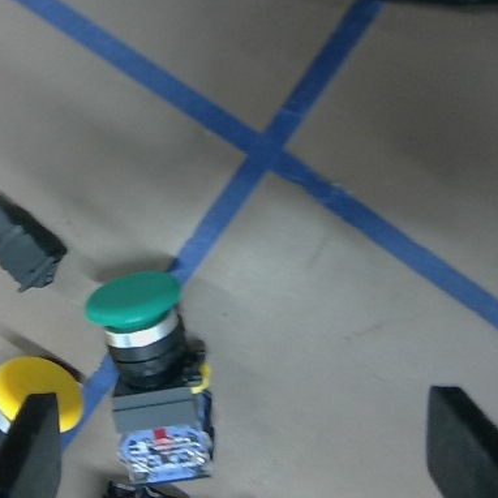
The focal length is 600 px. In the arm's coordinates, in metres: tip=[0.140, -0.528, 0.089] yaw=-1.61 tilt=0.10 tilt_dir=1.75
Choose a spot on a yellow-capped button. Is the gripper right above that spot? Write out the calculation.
Yellow-capped button: at (21, 377)
Where the gripper would land: (244, 295)
Gap right in the image ≈ -0.091 m
Gap up in the image ≈ -0.030 m
Image right, in the arm's axes = (cos(yaw), sin(yaw)) = (cos(-1.61), sin(-1.61)) = (-0.039, -0.999)
Image up, in the arm's axes = (-sin(yaw), cos(yaw)) = (0.999, -0.039)
Move = gap right × image right + gap up × image up = -0.091 × (-0.039, -0.999) + (-0.030) × (0.999, -0.039) = (-0.026, 0.092) m
New position = tip + move = (0.140, -0.528) + (-0.026, 0.092) = (0.114, -0.436) m
Length of the move = √((-0.026)² + 0.092²) = 0.096 m
Lined up (within 0.02 m)? 0.096 ≥ 0.02, so no
